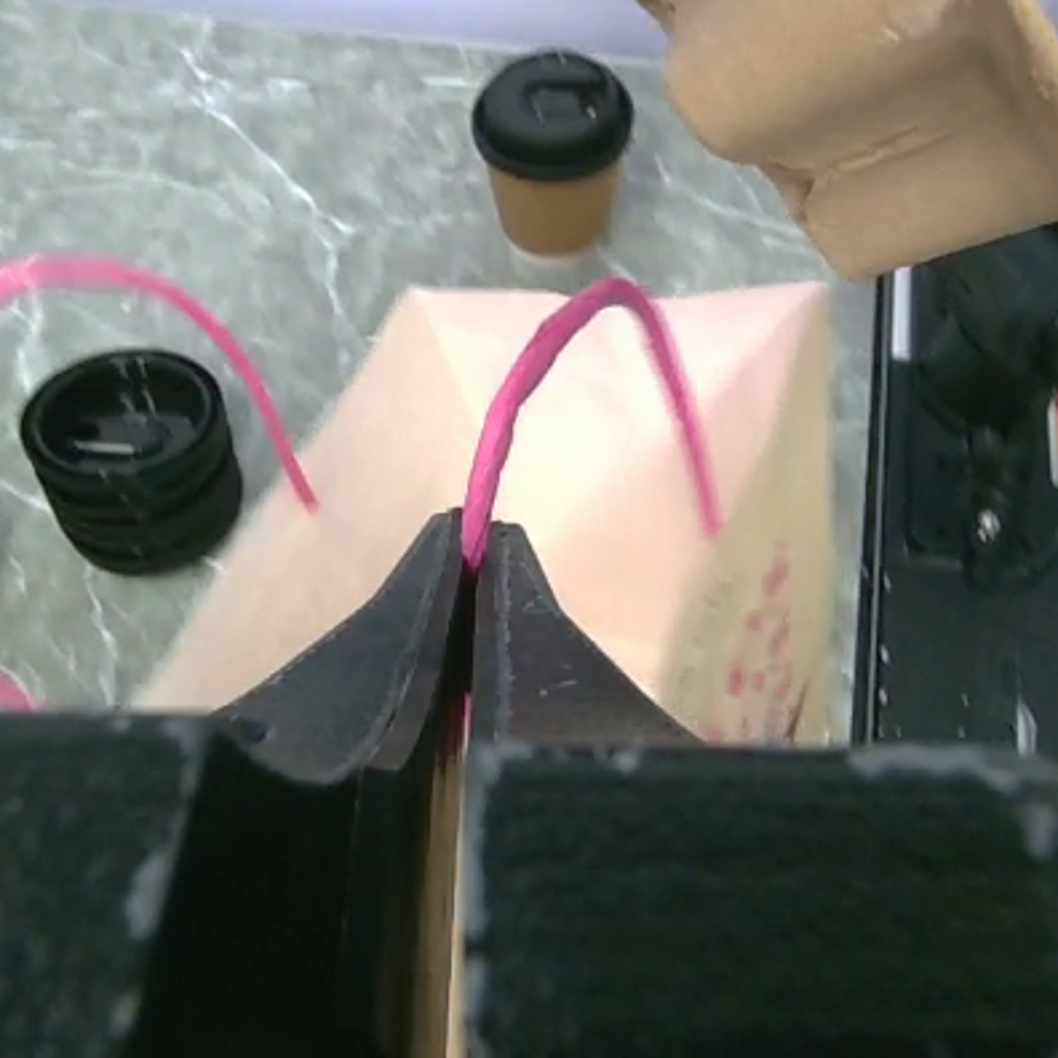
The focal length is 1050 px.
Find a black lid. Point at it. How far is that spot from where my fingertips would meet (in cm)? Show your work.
Where the fingertips would meet: pixel (481, 548), depth ≈ 14.9 cm
Black lid: pixel (554, 121), depth ≈ 54.4 cm
Ahead = object depth - fingertip depth = 54.4 - 14.9 = 39.5 cm
Right of the fingertips ≈ 2.2 cm
Down from the fingertips ≈ -17.5 cm
Distance = √(ahead² + right² + down²) = √(39.5² + 2.2² + (-17.5)²) = 43.3 cm
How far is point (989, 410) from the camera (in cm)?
51.9
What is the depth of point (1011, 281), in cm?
44.2
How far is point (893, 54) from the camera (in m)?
0.13
